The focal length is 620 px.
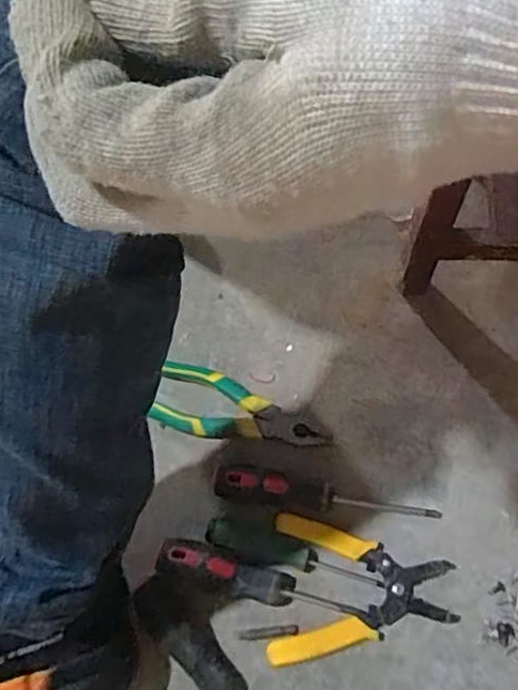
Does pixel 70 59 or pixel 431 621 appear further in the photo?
pixel 431 621

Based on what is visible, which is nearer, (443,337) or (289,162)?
(289,162)

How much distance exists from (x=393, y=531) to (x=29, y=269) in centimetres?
44.1

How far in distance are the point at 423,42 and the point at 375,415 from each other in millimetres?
529

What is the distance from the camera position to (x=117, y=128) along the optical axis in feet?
0.447

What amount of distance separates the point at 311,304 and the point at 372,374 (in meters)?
0.100

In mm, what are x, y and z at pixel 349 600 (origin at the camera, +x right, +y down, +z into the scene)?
(80, 210, 575)

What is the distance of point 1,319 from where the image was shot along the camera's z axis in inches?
10.97

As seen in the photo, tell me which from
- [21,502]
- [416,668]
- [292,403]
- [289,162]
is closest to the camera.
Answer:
[289,162]

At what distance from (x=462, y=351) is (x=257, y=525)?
266 mm

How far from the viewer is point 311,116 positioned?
0.131 m

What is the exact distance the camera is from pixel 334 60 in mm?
127

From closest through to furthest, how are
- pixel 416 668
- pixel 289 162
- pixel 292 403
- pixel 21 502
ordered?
1. pixel 289 162
2. pixel 21 502
3. pixel 416 668
4. pixel 292 403

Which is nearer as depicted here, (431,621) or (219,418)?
(431,621)

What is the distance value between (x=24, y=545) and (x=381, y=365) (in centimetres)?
37.1

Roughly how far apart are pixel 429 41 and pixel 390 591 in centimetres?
52.8

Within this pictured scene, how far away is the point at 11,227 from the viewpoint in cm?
25.8

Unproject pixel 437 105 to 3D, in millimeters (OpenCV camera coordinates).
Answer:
(41, -55, 132)

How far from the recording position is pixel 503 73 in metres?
0.133

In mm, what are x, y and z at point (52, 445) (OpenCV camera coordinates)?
(-101, 46, 336)

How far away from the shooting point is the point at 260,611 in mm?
579

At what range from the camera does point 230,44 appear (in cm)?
14.7

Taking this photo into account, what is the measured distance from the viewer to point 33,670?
486 millimetres
